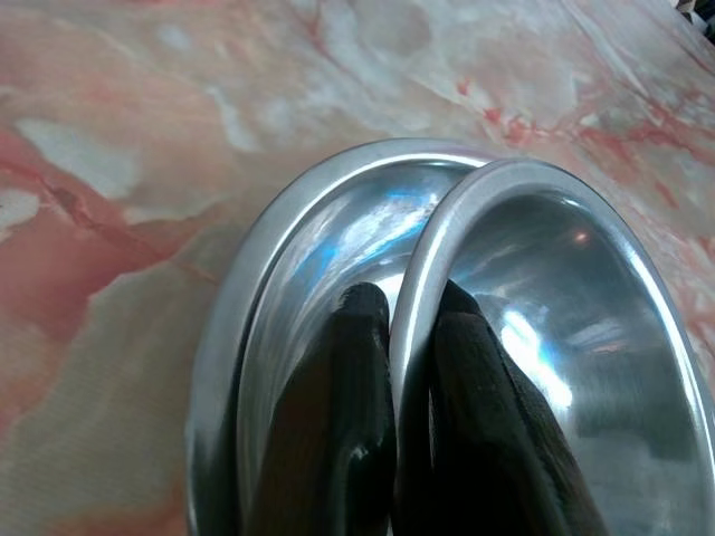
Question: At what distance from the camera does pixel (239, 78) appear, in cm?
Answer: 17.9 cm

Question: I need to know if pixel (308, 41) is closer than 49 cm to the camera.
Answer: Yes

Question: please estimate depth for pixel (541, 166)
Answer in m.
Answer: 0.112 m

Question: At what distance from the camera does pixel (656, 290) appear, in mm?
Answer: 139 mm

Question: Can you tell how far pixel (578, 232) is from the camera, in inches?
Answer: 5.2 in

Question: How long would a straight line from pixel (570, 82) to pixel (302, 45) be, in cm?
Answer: 23.6 cm

